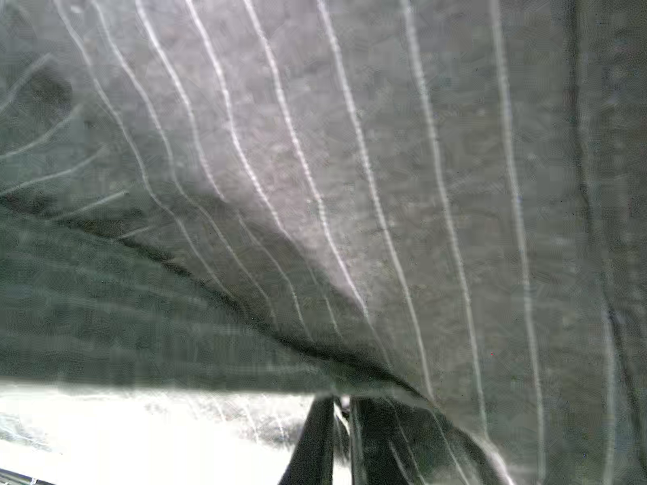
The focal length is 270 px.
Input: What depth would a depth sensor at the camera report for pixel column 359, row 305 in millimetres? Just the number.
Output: 74
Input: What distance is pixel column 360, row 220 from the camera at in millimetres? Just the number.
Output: 61
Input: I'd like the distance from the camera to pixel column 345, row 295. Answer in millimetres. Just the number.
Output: 75
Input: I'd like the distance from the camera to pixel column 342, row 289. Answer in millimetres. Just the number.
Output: 74
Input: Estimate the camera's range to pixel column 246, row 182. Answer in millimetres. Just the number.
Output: 64
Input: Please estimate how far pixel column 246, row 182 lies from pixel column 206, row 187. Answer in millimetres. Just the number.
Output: 12
